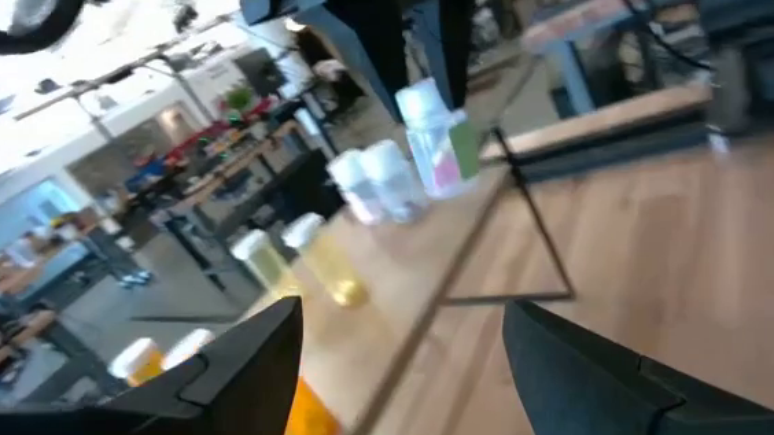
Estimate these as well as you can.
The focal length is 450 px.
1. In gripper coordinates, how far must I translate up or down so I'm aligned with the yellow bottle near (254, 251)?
down: 65 mm
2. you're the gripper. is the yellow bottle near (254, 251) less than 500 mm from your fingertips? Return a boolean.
true
